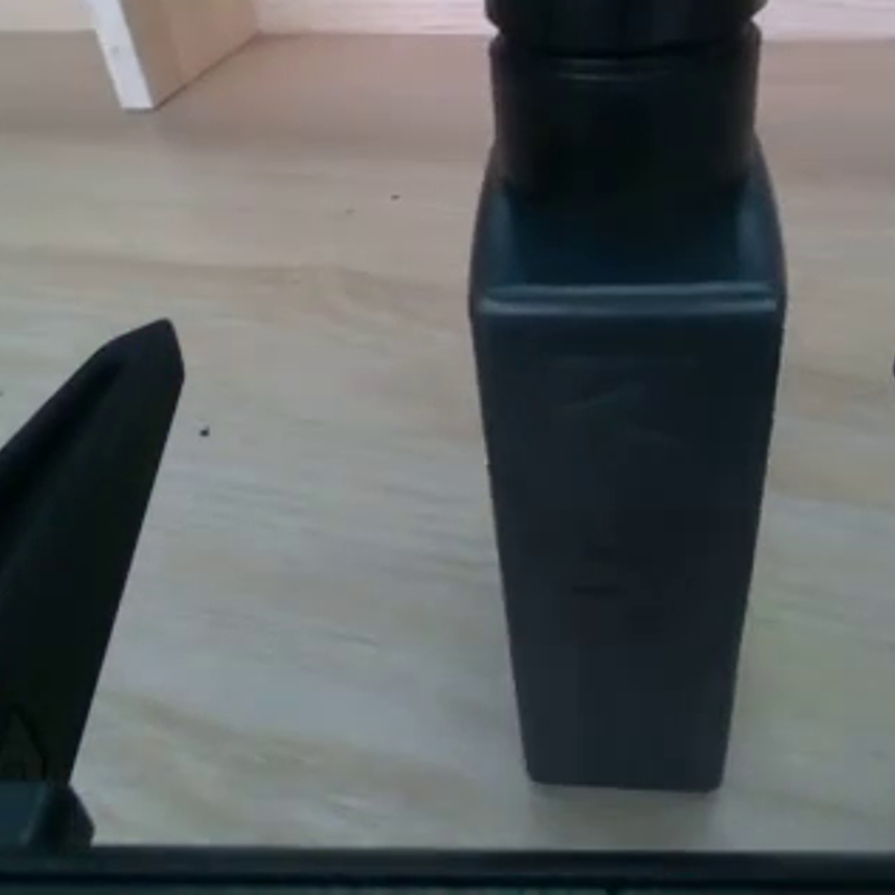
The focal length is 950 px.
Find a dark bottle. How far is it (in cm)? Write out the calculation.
Location: (630, 239)
Edges: (474, 332), (780, 332)
Apparent span = 780 - 474 = 306 px
Actual span ≈ 3.2 cm
Distance from the camera = focal length × actual span / apparent span = 950 × 3.2 / 306 = 9.9 cm
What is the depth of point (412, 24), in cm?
45.0
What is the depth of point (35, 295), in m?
0.307
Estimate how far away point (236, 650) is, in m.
0.191
